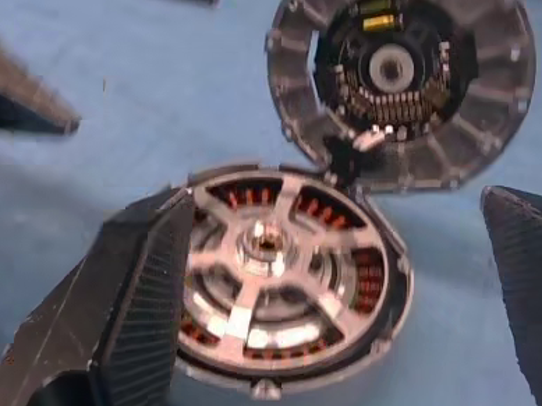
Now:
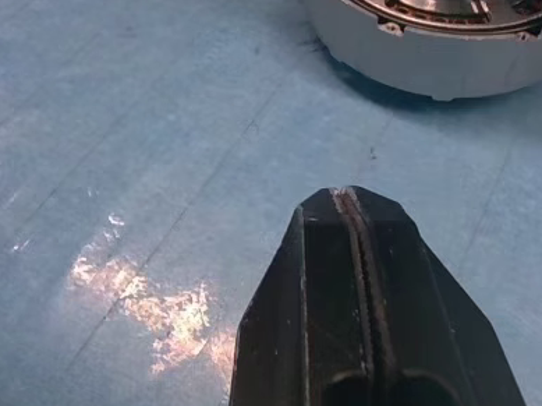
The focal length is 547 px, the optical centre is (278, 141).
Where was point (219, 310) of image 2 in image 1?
out of view
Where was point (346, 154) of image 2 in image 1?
out of view
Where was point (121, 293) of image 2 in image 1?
out of view
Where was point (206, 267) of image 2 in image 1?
out of view
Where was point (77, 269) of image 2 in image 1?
out of view
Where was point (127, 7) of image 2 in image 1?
out of view
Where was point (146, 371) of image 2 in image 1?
out of view
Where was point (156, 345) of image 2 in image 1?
out of view
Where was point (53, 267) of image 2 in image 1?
out of view
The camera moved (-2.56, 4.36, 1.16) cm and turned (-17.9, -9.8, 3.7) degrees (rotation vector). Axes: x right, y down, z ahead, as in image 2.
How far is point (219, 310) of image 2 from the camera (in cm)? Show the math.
Match in image 1: out of view, so can't triangulate
Depth ≈ 14.1 cm
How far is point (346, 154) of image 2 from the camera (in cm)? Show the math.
Match in image 1: out of view, so can't triangulate
Depth ≈ 16.4 cm
